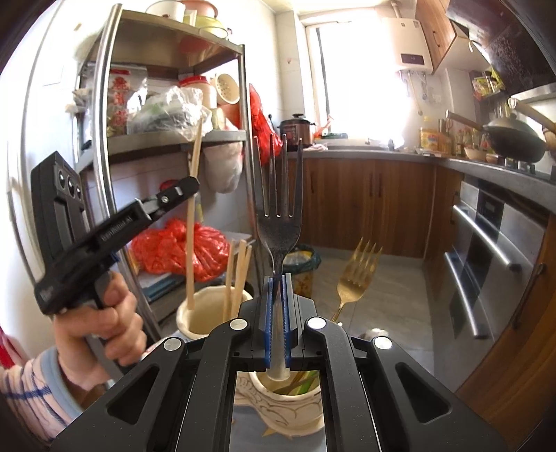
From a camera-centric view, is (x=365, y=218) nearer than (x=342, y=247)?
Yes

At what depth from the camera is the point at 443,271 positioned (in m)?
0.794

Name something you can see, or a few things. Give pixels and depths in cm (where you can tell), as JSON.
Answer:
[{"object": "oven", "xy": [487, 250]}, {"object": "gold fork", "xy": [358, 271]}, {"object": "steel shelf rack", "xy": [243, 104], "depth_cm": 69.5}, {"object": "dark metal fork", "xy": [278, 229], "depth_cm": 12.4}, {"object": "patterned cream cup", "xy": [288, 410], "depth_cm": 13.9}, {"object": "red plastic bag", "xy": [177, 250], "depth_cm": 58.4}]

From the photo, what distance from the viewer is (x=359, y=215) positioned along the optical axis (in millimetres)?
1368

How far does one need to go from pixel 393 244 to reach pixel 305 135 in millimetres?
1007

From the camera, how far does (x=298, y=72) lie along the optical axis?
60.78 inches

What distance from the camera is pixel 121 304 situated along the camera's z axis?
5.41 inches

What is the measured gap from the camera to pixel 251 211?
0.845 meters

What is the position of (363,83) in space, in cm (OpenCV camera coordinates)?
(76.6, -131.7, 148.9)

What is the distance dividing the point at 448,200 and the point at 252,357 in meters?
1.142

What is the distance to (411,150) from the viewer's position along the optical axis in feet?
4.653

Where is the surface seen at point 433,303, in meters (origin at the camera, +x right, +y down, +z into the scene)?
(0.813, 0.381, 0.862)

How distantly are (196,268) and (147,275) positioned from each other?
6.04 inches

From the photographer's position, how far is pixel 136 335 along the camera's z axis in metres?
0.140

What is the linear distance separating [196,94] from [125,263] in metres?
0.487

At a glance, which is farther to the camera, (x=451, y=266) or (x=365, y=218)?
(x=365, y=218)

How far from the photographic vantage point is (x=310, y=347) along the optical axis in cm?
7.2

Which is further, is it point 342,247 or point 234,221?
point 342,247
